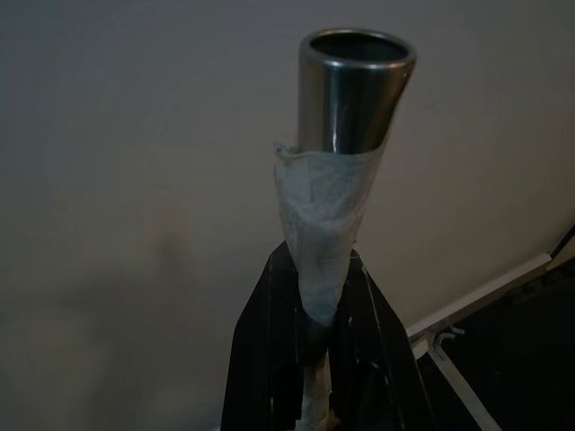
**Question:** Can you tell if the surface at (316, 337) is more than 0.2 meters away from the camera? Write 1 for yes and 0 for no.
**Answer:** 0

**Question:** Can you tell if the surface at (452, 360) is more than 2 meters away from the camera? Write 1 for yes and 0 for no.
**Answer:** 0

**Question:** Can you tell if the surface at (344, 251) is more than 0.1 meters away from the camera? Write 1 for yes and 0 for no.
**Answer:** 0

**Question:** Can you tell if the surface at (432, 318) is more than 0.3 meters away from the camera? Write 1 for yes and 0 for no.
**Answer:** 1

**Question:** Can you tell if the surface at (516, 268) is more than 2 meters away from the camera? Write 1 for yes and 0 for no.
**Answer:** 0

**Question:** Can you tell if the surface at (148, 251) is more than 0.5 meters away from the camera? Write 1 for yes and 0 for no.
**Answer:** 0

